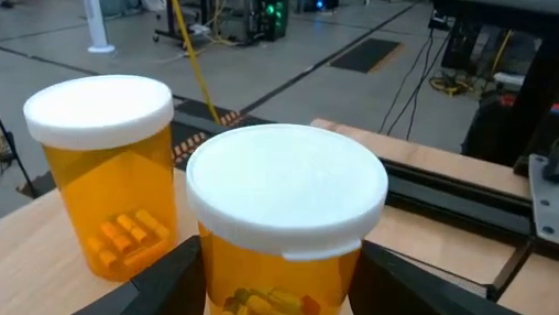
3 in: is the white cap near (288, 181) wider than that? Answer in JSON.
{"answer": false}

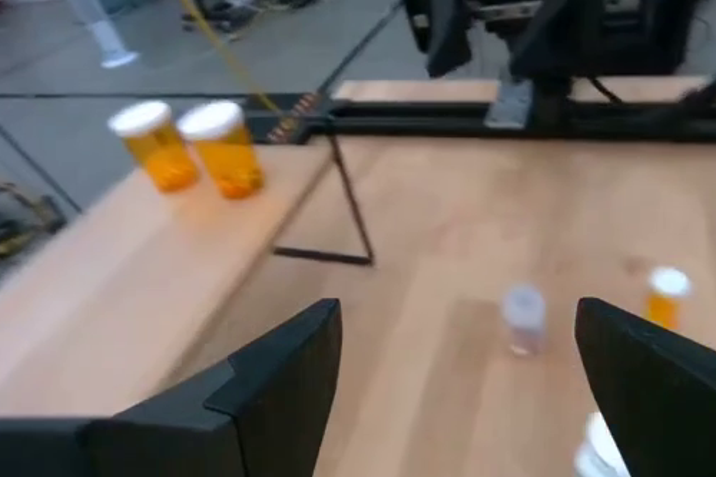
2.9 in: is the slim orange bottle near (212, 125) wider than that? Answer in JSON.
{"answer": false}

